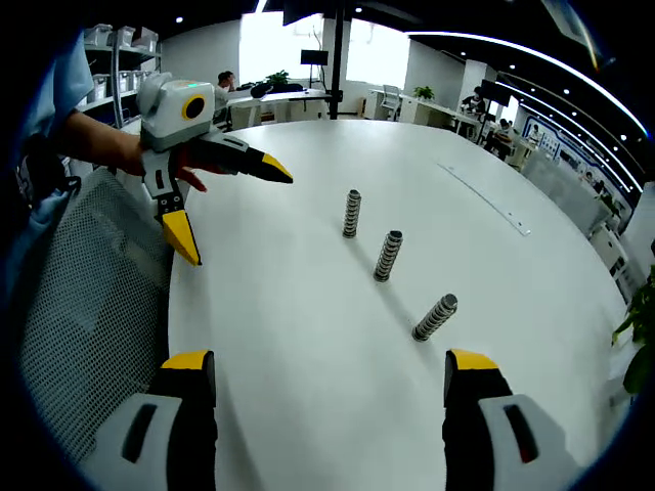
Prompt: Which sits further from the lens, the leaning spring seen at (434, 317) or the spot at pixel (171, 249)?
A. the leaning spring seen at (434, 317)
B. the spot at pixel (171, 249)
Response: B

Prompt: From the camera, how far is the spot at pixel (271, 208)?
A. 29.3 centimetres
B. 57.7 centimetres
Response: A

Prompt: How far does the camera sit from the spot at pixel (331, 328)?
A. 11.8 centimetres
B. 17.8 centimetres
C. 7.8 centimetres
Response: B

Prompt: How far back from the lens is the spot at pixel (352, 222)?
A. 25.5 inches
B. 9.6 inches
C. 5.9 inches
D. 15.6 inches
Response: B

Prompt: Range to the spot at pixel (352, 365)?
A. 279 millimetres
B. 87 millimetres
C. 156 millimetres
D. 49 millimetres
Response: C

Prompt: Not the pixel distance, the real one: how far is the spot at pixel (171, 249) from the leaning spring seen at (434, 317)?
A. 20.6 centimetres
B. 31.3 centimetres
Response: B

